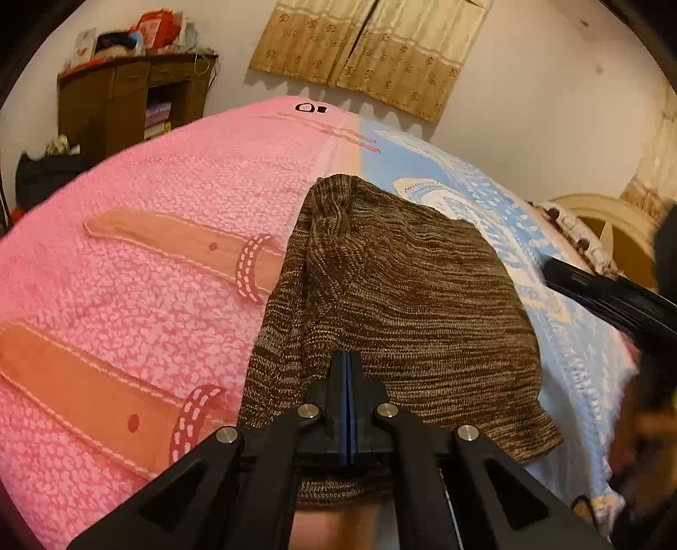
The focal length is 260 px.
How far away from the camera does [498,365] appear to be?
0.13 metres

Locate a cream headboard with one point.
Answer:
(609, 229)

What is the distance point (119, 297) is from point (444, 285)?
194 mm

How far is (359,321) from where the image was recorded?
123 millimetres

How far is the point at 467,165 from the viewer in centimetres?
100.0

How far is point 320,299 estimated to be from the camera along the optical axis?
123 mm

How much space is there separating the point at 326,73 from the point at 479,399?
1.95m

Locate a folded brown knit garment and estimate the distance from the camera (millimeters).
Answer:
[393, 305], 137 millimeters

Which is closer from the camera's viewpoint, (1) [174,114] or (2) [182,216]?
(2) [182,216]

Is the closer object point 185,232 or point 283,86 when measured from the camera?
point 185,232

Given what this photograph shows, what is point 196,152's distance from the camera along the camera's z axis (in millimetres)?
228

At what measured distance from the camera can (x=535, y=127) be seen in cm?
136.7

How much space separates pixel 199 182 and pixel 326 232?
0.13m

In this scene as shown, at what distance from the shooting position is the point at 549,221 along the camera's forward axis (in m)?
1.02

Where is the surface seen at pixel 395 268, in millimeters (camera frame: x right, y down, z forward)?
(33, -14, 156)

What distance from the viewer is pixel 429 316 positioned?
0.14 meters

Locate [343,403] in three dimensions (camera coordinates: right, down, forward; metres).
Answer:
(0.001, 0.037, 0.080)

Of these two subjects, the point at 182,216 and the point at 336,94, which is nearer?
the point at 182,216

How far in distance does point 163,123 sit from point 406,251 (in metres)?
1.86
